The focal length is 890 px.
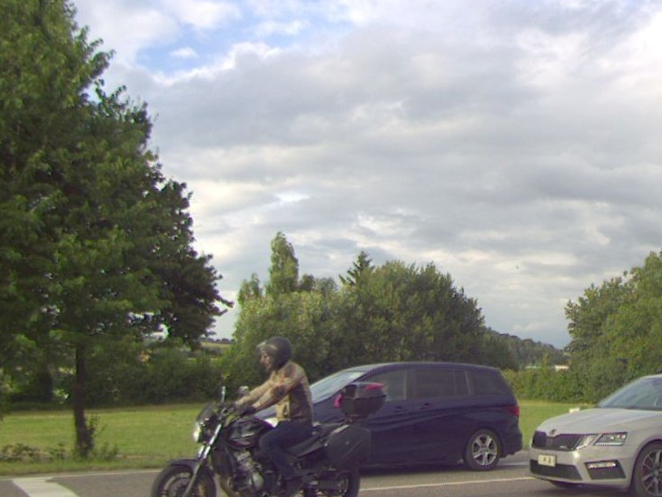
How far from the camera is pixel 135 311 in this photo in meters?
22.0

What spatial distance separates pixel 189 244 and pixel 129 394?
54017 millimetres

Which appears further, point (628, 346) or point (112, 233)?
point (628, 346)

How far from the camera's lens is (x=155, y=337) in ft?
61.9

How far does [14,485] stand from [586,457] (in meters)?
6.66

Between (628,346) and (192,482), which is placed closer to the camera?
(192,482)

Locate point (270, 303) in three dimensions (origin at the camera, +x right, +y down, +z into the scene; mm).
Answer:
(-5065, 4823, 80013)

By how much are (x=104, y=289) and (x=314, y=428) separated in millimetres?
10239

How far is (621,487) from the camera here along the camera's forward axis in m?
9.74

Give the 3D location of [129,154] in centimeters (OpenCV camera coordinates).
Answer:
(-390, -172, 1869)

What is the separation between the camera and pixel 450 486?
33.1 feet

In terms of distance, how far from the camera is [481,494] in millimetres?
9156

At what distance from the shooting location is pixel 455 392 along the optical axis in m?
12.8

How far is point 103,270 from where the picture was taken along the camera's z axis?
58.3ft

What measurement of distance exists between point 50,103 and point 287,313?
6282 cm

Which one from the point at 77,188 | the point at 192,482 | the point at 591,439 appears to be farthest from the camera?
the point at 77,188

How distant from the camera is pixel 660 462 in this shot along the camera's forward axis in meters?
9.52

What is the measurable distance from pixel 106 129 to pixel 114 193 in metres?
2.26

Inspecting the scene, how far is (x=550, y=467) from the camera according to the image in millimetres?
9710

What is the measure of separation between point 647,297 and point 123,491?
6649 cm

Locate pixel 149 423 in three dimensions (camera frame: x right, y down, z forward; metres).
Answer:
(-9.14, 8.70, 46.91)

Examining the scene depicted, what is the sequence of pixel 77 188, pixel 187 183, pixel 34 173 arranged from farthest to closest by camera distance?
1. pixel 187 183
2. pixel 34 173
3. pixel 77 188
